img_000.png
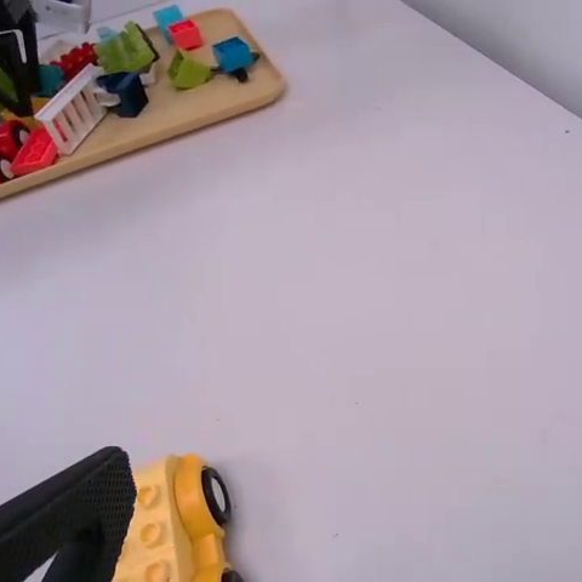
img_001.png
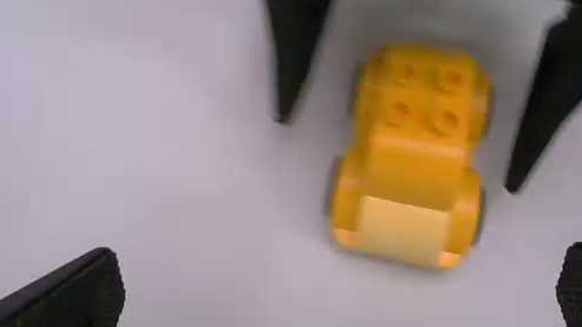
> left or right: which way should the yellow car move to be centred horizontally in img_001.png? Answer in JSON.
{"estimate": "left"}
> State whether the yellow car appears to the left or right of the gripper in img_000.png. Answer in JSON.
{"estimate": "left"}
